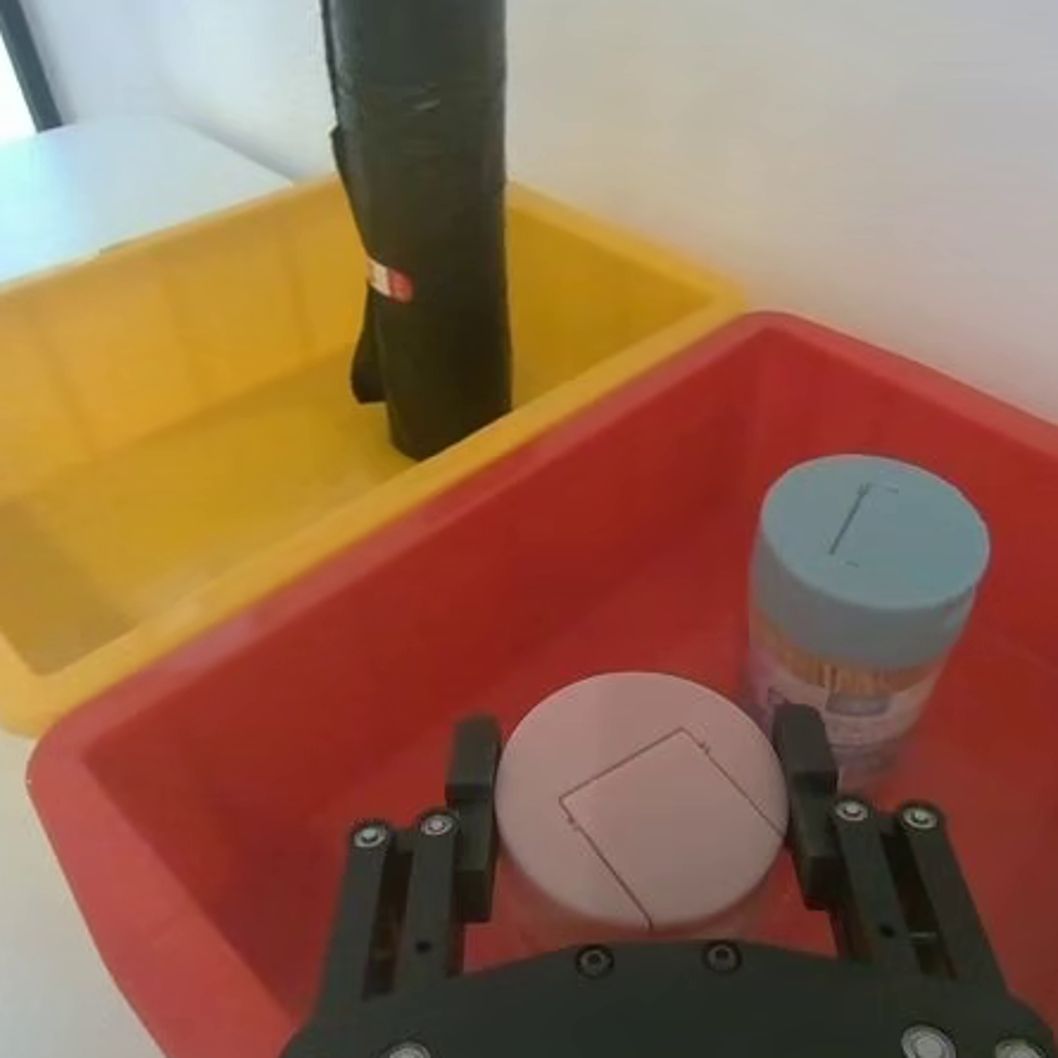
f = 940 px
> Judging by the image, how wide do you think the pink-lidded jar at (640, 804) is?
4.9cm
